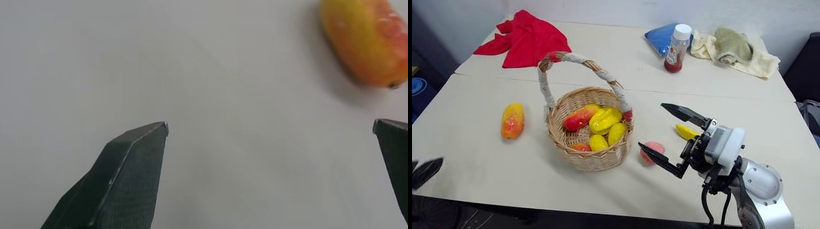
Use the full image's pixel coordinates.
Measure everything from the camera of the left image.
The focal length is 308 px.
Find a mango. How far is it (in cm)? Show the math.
Pixel: (368, 32)
Edge pixels: (336, 55), (394, 9)
Size in pixels = √((394 - 336)² + (55 - 9)²) = 74 px
True size ≈ 5.2 cm
Depth = focal length · true size / size in pixels = 308 · 5.2 / 74 = 21.6 cm
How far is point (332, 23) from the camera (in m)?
0.236
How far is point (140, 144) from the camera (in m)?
0.078
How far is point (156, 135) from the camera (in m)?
0.092
